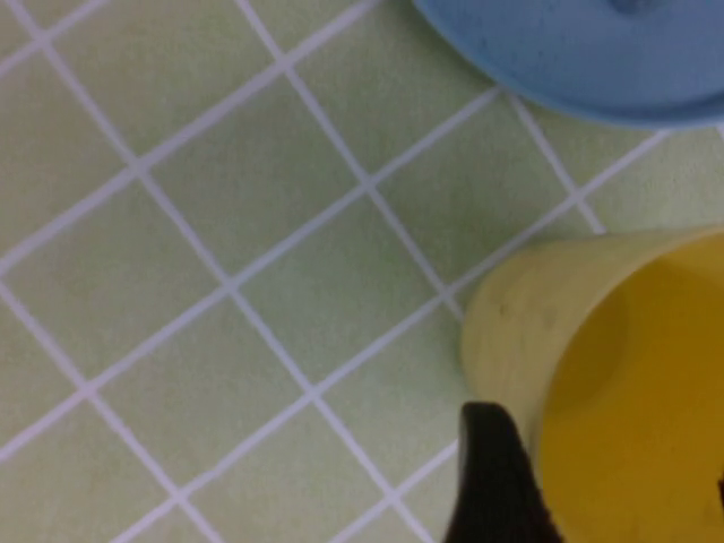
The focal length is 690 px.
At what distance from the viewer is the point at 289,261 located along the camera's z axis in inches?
9.54

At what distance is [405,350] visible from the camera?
0.824 feet

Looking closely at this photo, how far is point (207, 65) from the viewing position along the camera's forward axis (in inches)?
9.05

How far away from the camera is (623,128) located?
257mm

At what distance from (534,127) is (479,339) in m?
0.085

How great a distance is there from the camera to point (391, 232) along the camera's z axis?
247 mm

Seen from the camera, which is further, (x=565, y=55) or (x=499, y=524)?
(x=565, y=55)

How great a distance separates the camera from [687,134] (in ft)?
0.855

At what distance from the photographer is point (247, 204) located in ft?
0.783

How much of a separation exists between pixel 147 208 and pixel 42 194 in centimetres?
3.3

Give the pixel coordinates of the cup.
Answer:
(632, 386)

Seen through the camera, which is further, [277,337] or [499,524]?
[277,337]

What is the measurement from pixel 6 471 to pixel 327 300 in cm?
12.7

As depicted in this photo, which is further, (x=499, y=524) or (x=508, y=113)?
(x=508, y=113)

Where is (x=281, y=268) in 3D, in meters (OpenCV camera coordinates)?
(-0.029, -0.003, 0.242)

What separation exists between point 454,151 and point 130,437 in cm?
15.2

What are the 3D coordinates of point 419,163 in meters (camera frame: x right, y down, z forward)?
(0.019, -0.041, 0.245)

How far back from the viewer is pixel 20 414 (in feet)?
0.792
